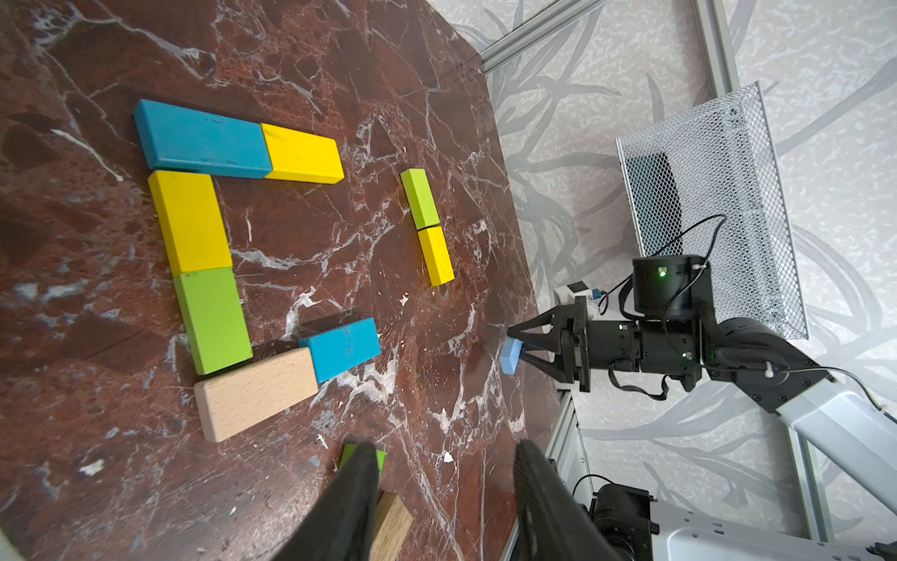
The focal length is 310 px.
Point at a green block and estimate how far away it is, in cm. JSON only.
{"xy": [207, 289], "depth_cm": 16.7}
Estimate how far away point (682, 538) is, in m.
0.358
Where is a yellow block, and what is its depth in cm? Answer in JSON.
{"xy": [303, 154], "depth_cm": 22.9}
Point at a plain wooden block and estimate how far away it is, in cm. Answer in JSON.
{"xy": [244, 396], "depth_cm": 17.0}
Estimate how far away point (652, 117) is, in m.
0.586
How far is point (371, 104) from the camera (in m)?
0.328
